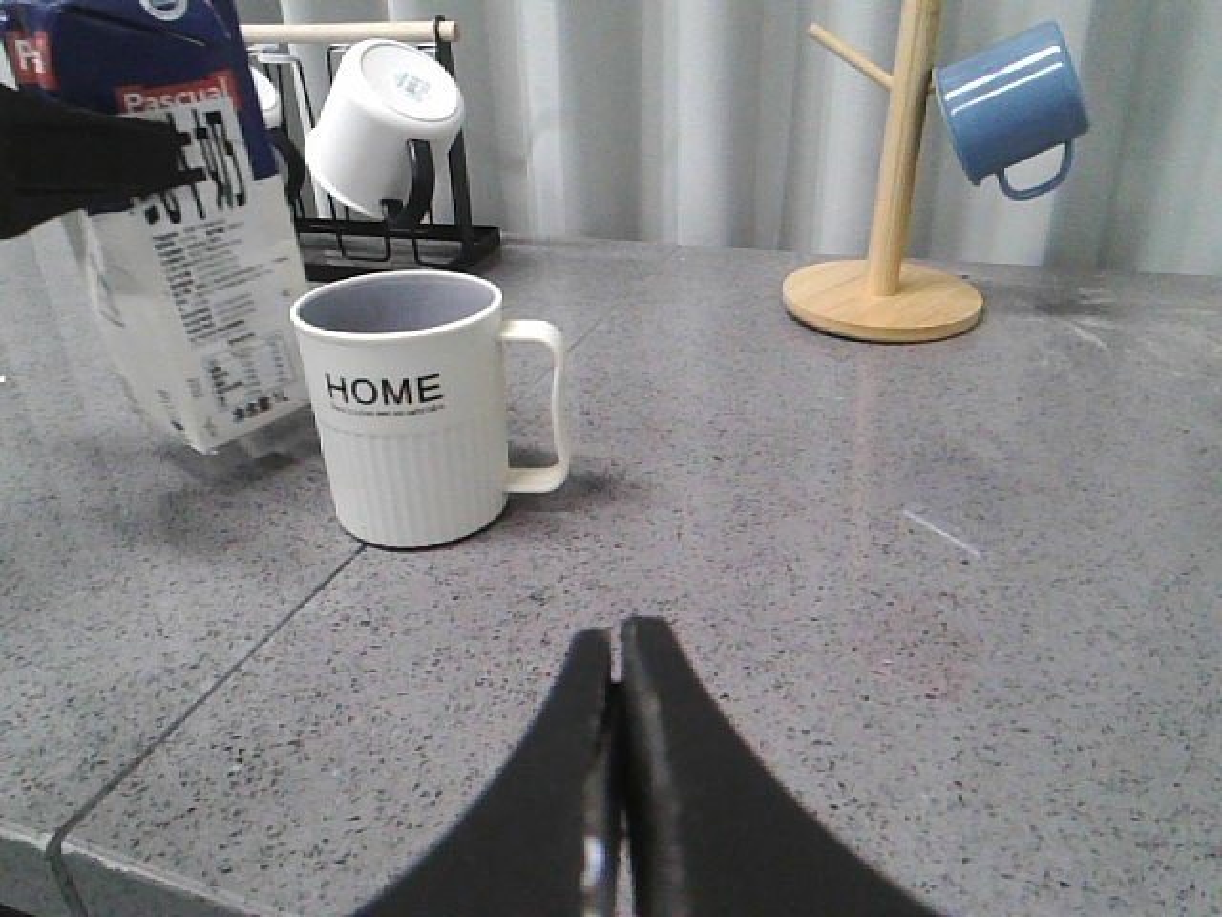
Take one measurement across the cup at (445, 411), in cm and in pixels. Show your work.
Actual size ≈ 11.5 cm
Edge pixels: (413, 270), (473, 532)
Size in pixels = √((473 − 413)² + (532 − 270)²) = 269 px
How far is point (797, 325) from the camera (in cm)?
61.5
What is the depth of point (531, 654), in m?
0.335
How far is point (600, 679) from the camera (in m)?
0.098
